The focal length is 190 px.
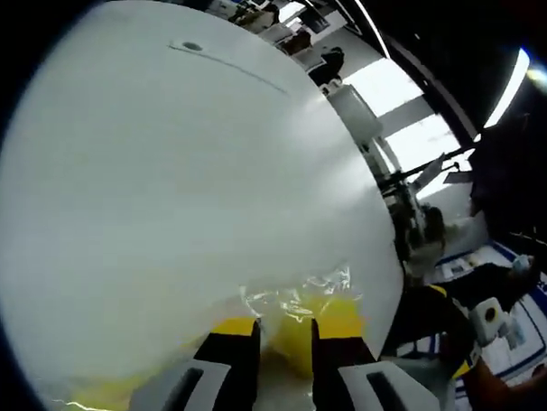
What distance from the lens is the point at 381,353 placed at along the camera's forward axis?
21.8 cm

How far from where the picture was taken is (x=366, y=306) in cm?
24.3

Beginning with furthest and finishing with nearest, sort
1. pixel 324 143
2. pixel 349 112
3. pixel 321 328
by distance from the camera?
pixel 349 112
pixel 324 143
pixel 321 328

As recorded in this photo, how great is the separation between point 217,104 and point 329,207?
20.8 centimetres

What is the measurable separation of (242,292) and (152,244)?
0.238 feet

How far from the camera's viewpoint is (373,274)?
0.999 feet

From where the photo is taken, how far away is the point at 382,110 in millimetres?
3480

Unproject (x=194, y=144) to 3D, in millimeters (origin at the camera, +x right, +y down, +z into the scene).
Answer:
(-70, -56, 154)

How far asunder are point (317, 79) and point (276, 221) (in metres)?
3.20

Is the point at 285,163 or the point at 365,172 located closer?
the point at 285,163

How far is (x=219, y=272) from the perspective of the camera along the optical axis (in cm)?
12.4

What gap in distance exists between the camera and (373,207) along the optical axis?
1.556 feet

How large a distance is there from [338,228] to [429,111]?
4.64m

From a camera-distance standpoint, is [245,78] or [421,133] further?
[421,133]

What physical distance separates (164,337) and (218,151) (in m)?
0.16

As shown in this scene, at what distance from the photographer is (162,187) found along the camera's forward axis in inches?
4.72

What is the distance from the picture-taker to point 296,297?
0.512 ft

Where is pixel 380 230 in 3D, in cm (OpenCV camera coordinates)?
(27.7, 6.0, 43.8)

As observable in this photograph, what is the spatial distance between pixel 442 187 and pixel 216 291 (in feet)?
14.12

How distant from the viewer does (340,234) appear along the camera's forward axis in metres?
0.27

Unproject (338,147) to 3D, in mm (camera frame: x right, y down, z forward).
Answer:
(163, -152, 457)

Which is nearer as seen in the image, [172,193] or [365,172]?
[172,193]

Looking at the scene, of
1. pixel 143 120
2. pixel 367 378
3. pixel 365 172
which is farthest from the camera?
pixel 365 172
